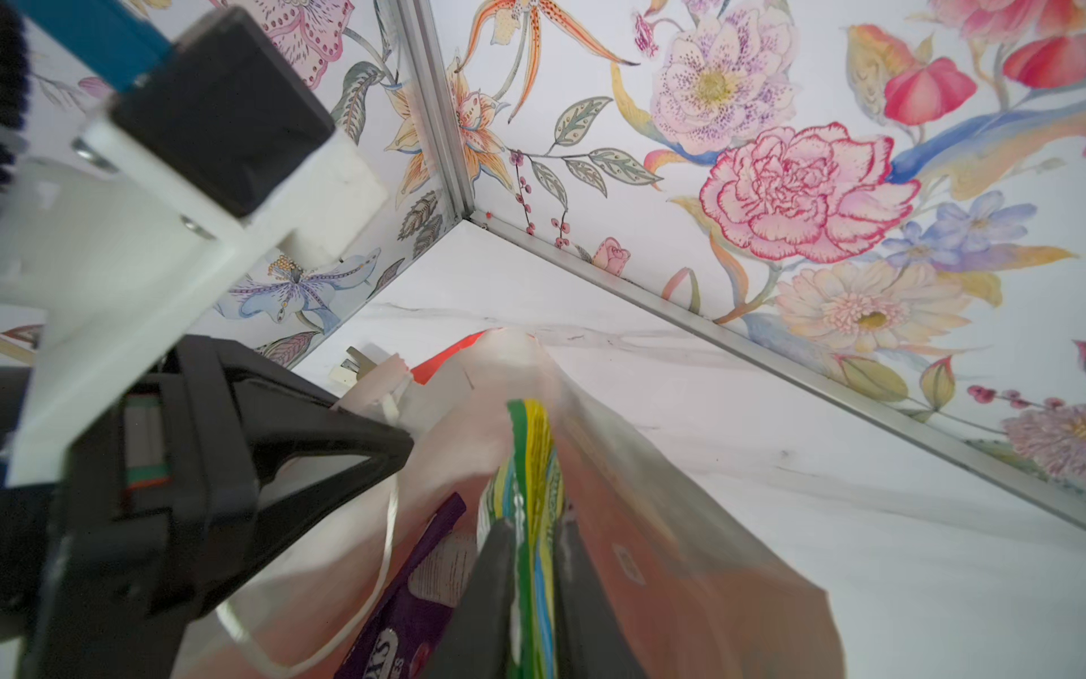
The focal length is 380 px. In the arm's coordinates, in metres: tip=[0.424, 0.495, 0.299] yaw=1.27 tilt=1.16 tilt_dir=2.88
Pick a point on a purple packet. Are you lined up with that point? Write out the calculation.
Purple packet: pixel (397, 640)
Where the gripper would land, going straight down: (533, 542)
Gap right in the image ≈ -0.090 m
Gap up in the image ≈ -0.013 m
Image right, in the arm's axes = (cos(yaw), sin(yaw)) = (cos(1.27), sin(1.27)) = (0.296, 0.955)
Image up, in the arm's axes = (-sin(yaw), cos(yaw)) = (-0.955, 0.296)
Move = gap right * image right + gap up * image up = -0.090 * (0.296, 0.955) + (-0.013) * (-0.955, 0.296) = (-0.014, -0.090) m
Goal = tip + move = (0.424, 0.495) + (-0.014, -0.090) = (0.410, 0.405) m
Length of the move = sqrt((-0.014)^2 + (-0.090)^2) = 0.091 m
Lined up (within 0.02 m)? 0.091 >= 0.02, so no
